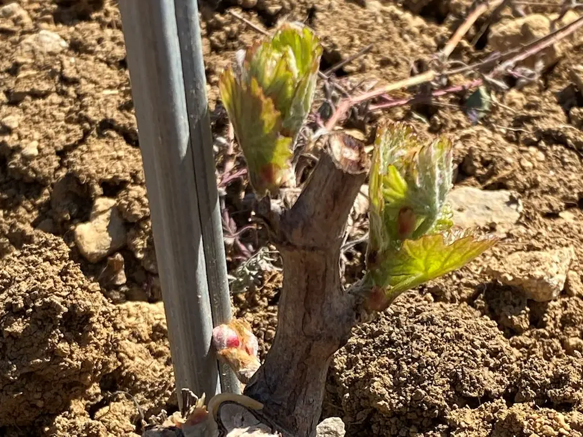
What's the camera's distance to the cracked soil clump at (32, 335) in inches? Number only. 23.4
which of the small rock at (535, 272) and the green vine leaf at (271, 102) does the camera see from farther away small rock
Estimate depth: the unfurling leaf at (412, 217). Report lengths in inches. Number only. 18.8
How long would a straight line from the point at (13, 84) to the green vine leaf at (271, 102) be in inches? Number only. 12.4
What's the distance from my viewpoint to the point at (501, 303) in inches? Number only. 25.4
